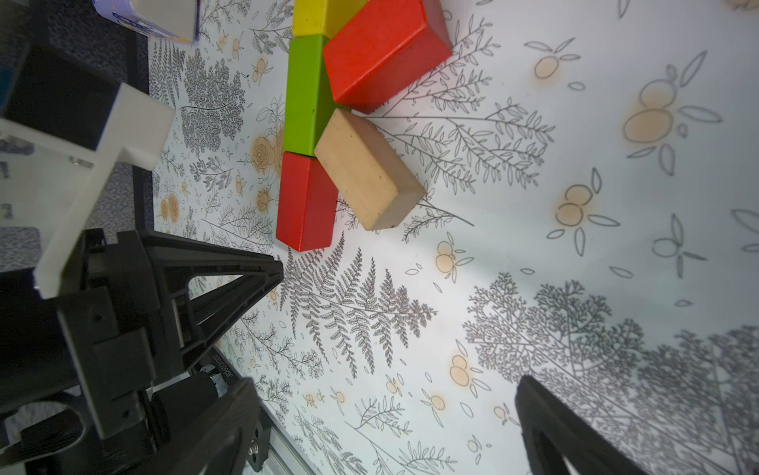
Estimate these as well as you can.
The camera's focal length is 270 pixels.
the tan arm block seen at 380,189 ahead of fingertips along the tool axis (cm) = 7
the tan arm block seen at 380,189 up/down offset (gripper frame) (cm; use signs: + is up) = 5
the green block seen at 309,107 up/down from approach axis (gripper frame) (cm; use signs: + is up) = 8
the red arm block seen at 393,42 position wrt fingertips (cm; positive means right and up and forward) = [0, 11, 8]
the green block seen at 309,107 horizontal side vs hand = left
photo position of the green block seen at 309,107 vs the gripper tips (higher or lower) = higher
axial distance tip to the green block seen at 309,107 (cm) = 11
